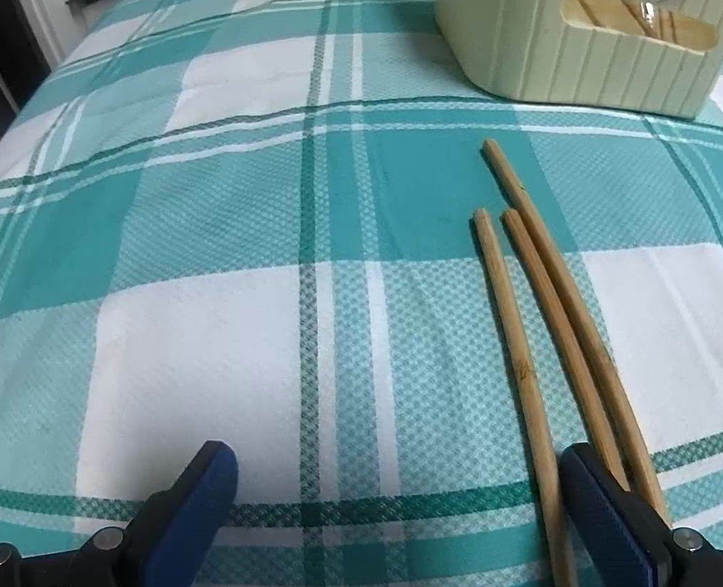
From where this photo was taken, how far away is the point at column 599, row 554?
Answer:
73 millimetres.
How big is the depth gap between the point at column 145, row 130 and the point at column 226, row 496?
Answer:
100 millimetres.
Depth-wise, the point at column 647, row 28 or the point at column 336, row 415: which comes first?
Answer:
The point at column 336, row 415.
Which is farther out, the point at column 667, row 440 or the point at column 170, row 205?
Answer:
The point at column 170, row 205.
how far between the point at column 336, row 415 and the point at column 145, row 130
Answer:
181 millimetres.
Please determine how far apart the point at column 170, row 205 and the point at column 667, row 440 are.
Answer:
198 millimetres.
